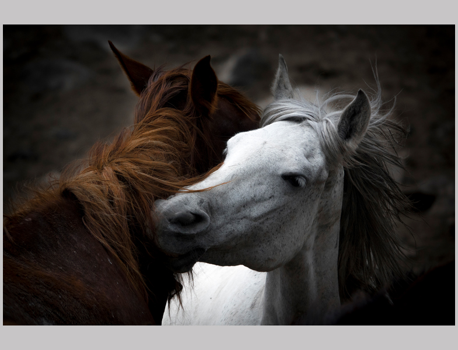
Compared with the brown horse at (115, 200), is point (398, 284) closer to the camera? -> Nope
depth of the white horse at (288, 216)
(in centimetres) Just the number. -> 136.6
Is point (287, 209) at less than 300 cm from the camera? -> Yep
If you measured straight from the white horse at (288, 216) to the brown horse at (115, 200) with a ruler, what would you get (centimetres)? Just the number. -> 47.0
